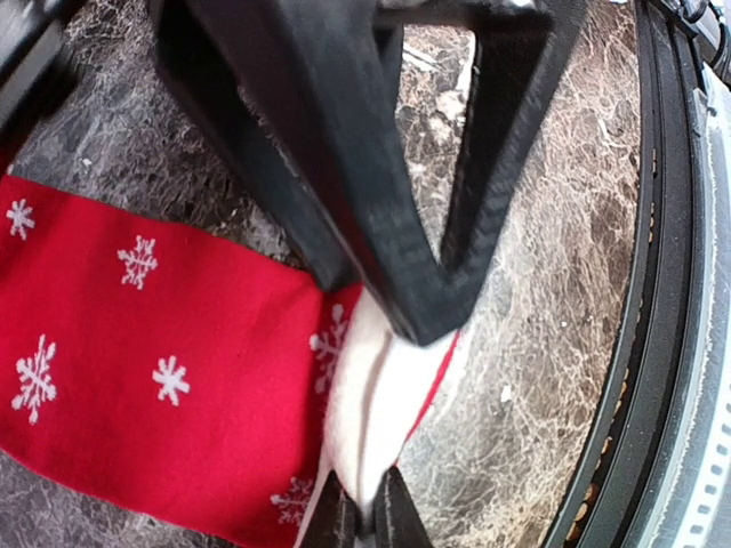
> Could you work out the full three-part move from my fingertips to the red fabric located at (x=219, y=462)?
Left by 1.5 inches, up by 0.2 inches, back by 0.0 inches
